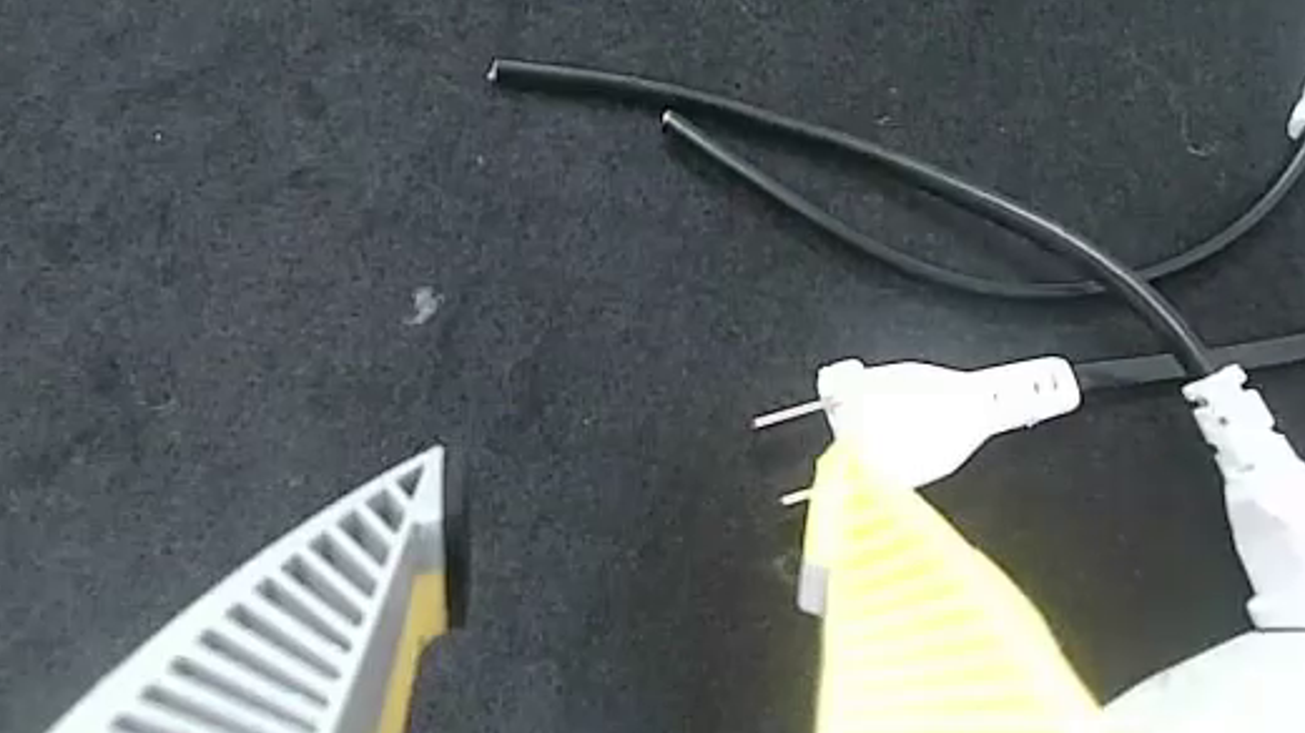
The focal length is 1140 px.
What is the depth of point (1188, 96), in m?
0.20
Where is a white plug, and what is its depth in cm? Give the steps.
Position in the image: (919, 420)
Endpoints: (832, 423), (1045, 420)
Size in the image = √((1045 − 832)² + (423 − 420)²) = 213 px
Real size ≈ 3.5 cm
Distance = focal length × real size / size in the image = 1140 × 3.5 / 213 = 18.7 cm
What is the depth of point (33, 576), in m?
0.18
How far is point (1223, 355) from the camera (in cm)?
18.9
